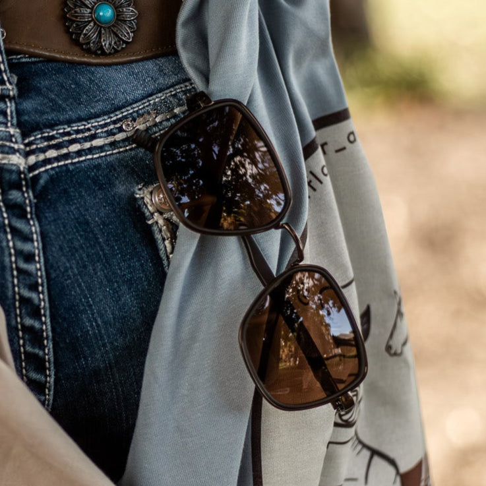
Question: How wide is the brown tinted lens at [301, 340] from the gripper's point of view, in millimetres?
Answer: 54 mm.

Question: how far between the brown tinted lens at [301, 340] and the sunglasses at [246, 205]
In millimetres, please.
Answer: 62 mm.

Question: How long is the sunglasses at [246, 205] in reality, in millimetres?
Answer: 137 mm.

